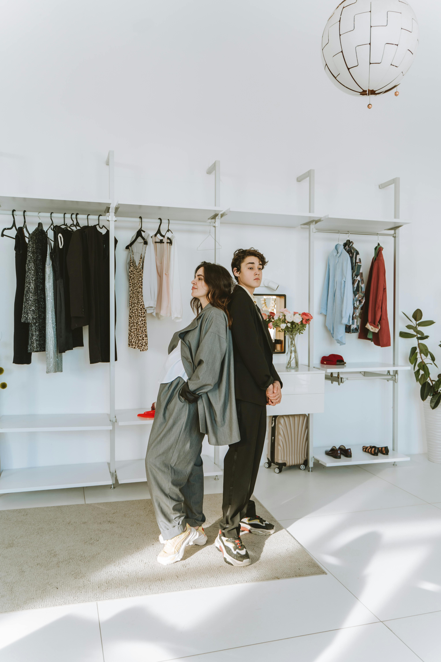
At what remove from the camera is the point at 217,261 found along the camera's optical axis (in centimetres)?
383

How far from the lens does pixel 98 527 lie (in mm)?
2922

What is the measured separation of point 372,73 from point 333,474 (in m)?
3.14

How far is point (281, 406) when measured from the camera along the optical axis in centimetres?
371

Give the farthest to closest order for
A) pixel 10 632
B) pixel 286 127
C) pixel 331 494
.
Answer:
pixel 286 127 → pixel 331 494 → pixel 10 632

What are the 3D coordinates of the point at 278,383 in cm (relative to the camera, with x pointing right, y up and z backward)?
(31, -28, -255)

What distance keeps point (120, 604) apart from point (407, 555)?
156 centimetres

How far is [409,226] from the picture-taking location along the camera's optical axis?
4629 millimetres

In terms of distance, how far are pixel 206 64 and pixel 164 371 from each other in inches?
115

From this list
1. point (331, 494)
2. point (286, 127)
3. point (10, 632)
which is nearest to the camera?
point (10, 632)

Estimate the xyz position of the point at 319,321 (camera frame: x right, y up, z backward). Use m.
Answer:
(0.91, 0.09, -4.37)

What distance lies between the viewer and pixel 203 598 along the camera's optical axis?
2.18 metres

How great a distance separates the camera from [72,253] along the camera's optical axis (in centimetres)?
340

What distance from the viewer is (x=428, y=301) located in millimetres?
4711

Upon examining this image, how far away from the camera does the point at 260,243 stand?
167 inches

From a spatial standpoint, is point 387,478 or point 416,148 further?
point 416,148

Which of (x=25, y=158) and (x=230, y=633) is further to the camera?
(x=25, y=158)

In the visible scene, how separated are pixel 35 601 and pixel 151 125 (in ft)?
11.3

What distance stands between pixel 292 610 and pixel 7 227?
3.22 meters

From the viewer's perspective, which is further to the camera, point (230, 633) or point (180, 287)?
point (180, 287)

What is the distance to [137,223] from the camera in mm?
3908

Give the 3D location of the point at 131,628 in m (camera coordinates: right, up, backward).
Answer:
(-0.37, -1.23, -1.96)

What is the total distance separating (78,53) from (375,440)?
4.28 metres
